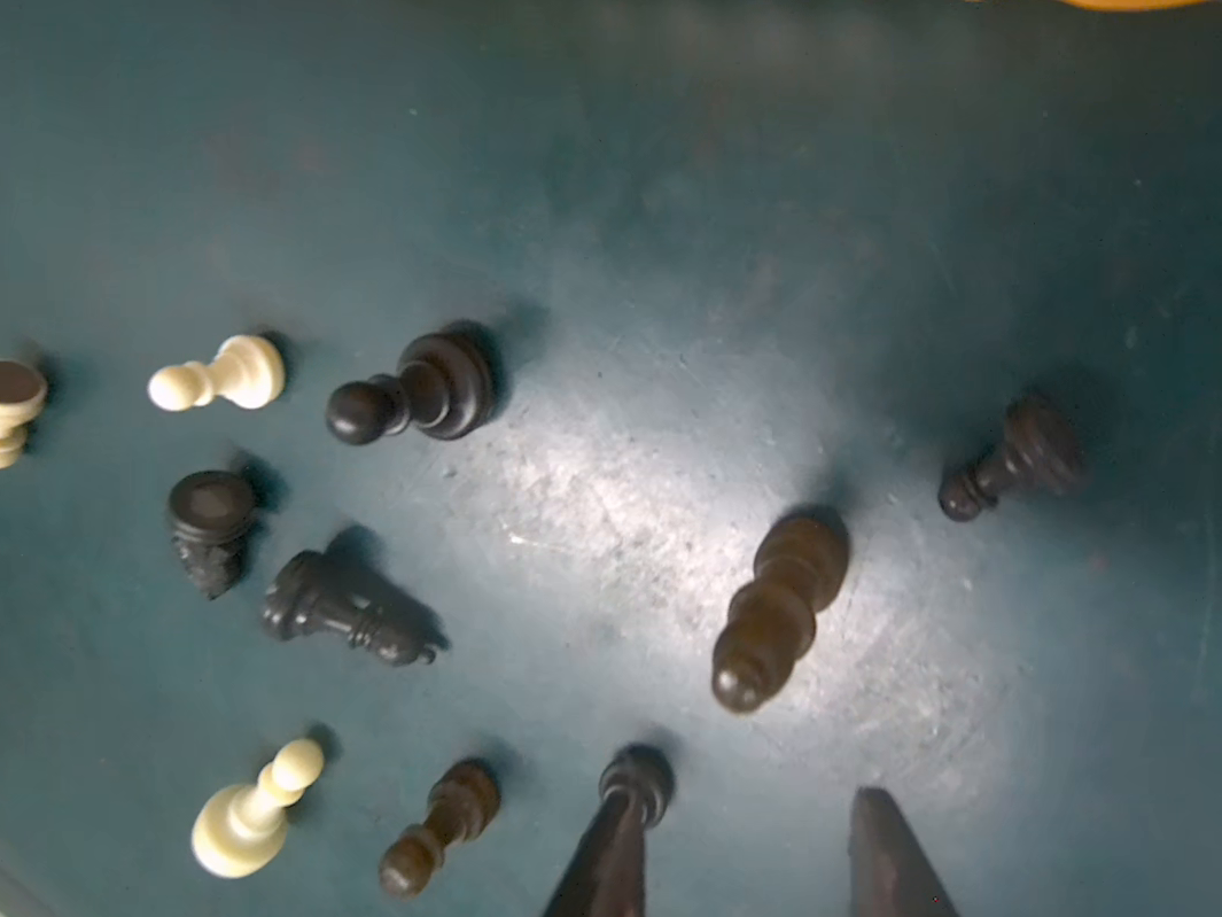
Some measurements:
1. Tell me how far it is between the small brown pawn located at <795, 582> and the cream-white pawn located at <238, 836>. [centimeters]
16.7 cm.
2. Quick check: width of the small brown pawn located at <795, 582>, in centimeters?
1.4 cm.
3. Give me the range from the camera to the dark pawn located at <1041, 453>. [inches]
5.0 in.
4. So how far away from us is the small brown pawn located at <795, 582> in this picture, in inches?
5.3 in.
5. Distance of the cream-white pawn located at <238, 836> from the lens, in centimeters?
19.7 cm.
